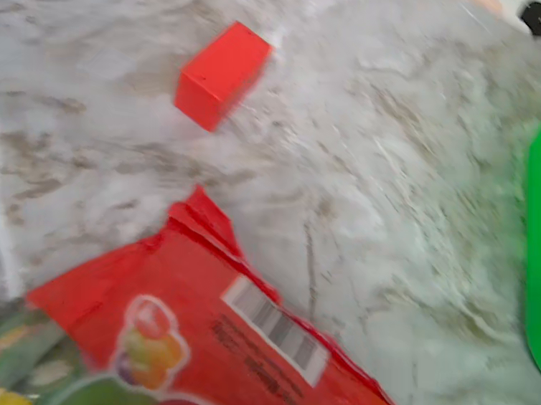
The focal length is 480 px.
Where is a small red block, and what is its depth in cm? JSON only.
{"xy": [222, 69], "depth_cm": 26.7}
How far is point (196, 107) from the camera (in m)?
0.271
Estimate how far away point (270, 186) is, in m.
0.275
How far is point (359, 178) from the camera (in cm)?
30.1
